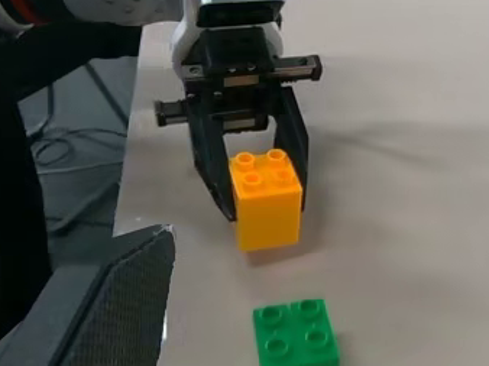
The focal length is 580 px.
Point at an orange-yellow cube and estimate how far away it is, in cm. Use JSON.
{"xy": [265, 184], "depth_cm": 27.6}
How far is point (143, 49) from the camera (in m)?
0.50
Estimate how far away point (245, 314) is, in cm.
27.4
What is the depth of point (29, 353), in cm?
6.2
